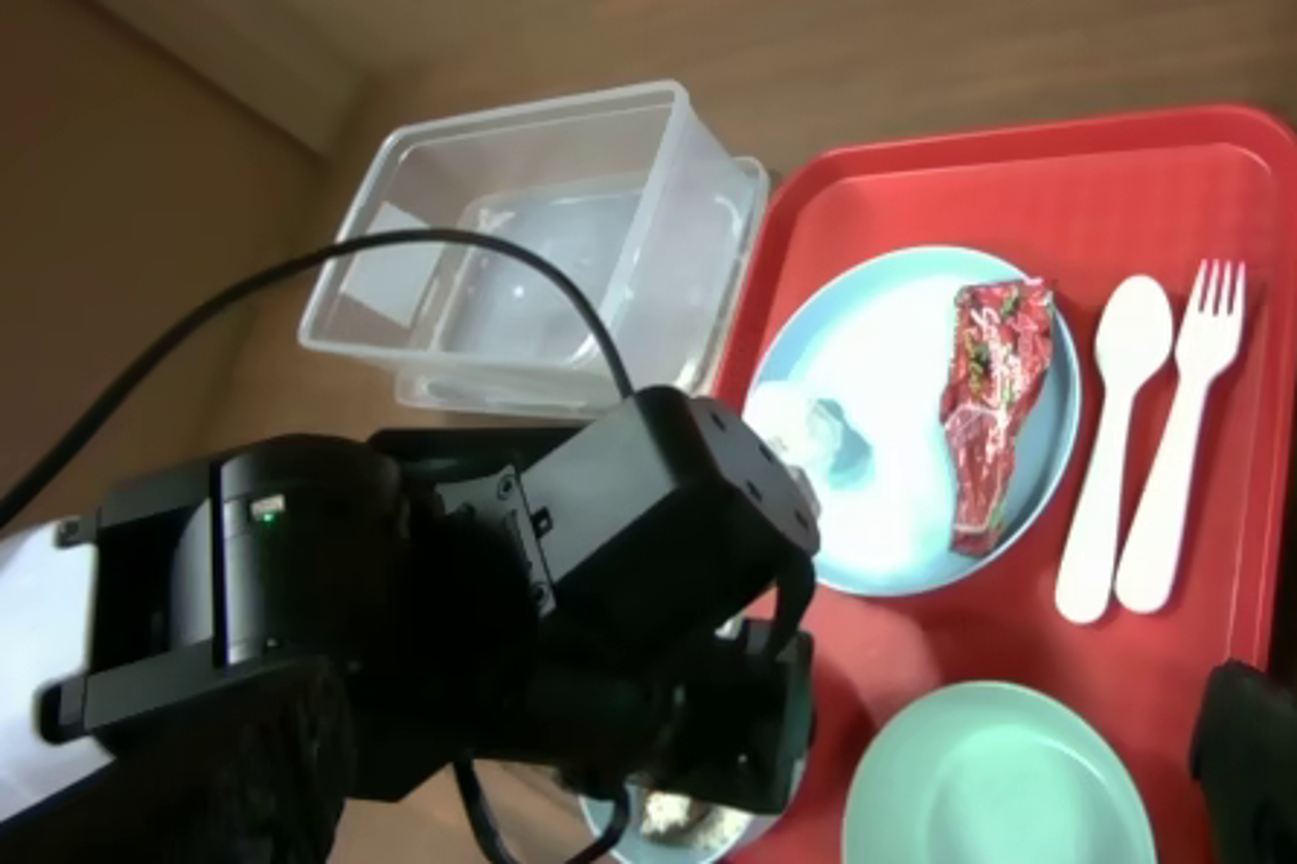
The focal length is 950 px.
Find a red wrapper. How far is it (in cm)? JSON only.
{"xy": [998, 359], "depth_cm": 45.7}
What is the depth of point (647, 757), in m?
0.295
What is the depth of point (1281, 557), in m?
0.374
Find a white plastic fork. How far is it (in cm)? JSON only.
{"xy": [1211, 315], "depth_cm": 41.6}
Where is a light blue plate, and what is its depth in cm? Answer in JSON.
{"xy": [993, 798], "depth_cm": 38.9}
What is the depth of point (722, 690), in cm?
32.4
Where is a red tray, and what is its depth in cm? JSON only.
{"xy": [1109, 199], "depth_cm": 47.6}
